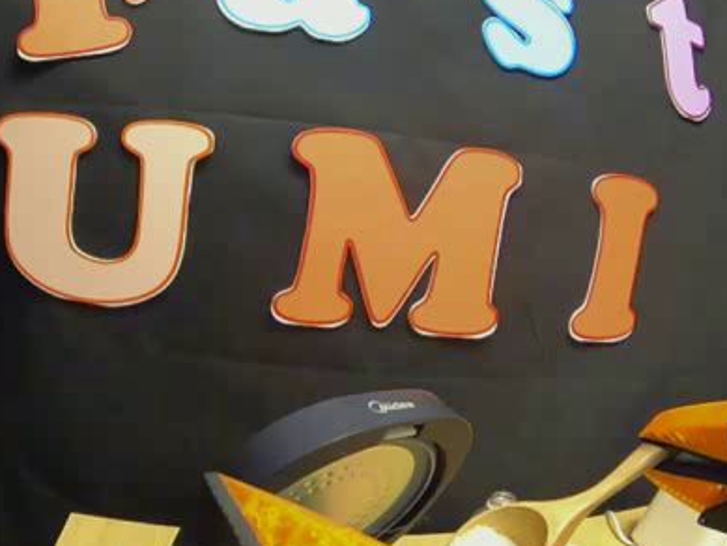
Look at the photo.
Report the depth value at the spot at pixel column 113, row 346.
A) 83.4 centimeters
B) 144.9 centimeters

A) 83.4 centimeters

How far from the camera would you say the spot at pixel column 513, row 492 is?
A) 102.7 centimeters
B) 225.6 centimeters

A) 102.7 centimeters

How far back from the lens is the spot at pixel column 32, row 500?
A) 46.1 centimeters
B) 23.4 centimeters
C) 11.9 centimeters
D) 90.7 centimeters

D) 90.7 centimeters

From the viewpoint of this shot, is the spot at pixel column 49, row 257 under 200 centimeters away?
A) Yes
B) No

A) Yes

Could you work out the distance between the spot at pixel column 513, row 492 and the spot at pixel column 513, row 464?
A) 3.8 centimeters
B) 6.8 centimeters
C) 1.2 centimeters
D) 2.1 centimeters

B) 6.8 centimeters

what is distance between the spot at pixel column 49, row 257 and the spot at pixel column 113, row 346
A) 31.4 centimeters
B) 53.3 centimeters
C) 18.5 centimeters
D) 10.9 centimeters

C) 18.5 centimeters

Say the depth of the spot at pixel column 434, row 77.
A) 295.6 centimeters
B) 163.0 centimeters
C) 89.9 centimeters
D) 536.1 centimeters

C) 89.9 centimeters

What's the z-distance of the spot at pixel column 193, row 77 from the camera?
A) 80.2 centimeters
B) 351.7 centimeters
C) 168.0 centimeters

A) 80.2 centimeters

